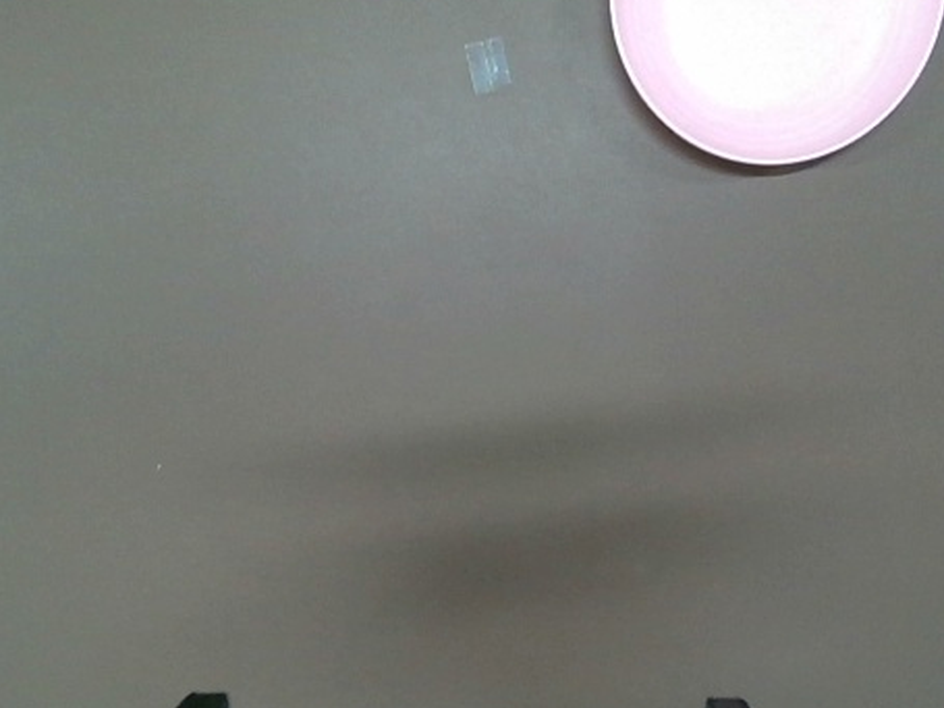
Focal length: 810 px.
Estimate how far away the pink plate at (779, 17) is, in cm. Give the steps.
Actual size ≈ 19.2 cm
Edges: (613, 34), (938, 34)
Apparent size = 938 − 613 = 325 px
Depth = focal length × actual size ÷ apparent size = 810 × 19.2 ÷ 325 = 47.9 cm
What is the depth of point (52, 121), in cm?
51.2
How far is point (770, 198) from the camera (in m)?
0.514
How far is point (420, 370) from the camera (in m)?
0.539
